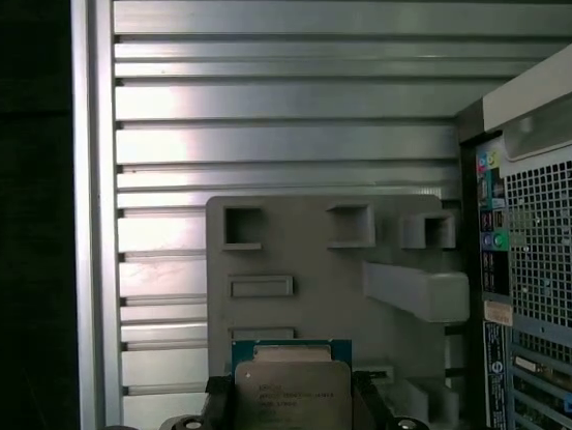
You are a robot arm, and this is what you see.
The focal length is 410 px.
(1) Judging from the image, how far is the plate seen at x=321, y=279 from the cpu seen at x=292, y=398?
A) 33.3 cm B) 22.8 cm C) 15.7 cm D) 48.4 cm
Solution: B
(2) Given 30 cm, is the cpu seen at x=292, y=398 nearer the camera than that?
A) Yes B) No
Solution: A
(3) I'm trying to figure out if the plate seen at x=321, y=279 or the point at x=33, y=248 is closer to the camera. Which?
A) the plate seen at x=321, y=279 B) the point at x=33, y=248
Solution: A
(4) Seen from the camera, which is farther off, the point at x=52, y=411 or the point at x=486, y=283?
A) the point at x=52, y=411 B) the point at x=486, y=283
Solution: A
